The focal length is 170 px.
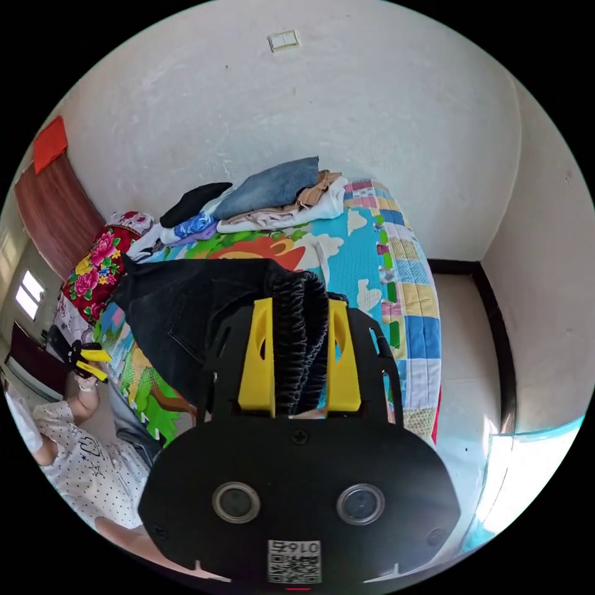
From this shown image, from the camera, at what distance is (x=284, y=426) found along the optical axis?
4.8 cm

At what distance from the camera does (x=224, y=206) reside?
2.295 feet

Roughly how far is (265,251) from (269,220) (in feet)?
0.512

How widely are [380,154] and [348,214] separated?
0.558m

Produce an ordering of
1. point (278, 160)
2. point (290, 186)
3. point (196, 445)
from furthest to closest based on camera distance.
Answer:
point (278, 160)
point (290, 186)
point (196, 445)

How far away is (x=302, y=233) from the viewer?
1.925ft

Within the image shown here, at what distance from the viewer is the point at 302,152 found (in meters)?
0.763

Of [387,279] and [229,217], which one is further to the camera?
[229,217]

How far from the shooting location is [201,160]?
821mm

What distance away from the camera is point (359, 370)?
71 mm

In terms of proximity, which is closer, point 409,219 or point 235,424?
point 235,424

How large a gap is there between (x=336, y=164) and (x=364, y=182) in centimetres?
20.5

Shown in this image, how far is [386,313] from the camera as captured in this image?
1.093 ft

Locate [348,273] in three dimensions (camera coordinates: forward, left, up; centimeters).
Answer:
(41.9, -11.9, 7.4)

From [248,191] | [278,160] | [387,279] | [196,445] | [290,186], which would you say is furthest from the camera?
[278,160]

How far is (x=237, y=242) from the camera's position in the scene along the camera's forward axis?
2.264 feet

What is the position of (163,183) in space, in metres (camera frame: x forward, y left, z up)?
(0.951, 1.114, 0.971)

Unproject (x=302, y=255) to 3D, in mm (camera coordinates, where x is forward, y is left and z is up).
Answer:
(510, -4, 143)

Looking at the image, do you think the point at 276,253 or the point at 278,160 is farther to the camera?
the point at 278,160

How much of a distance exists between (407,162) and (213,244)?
1143 millimetres

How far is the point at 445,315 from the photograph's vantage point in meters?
1.101

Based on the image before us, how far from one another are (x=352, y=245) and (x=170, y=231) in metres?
1.021

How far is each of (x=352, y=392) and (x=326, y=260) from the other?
0.436 m
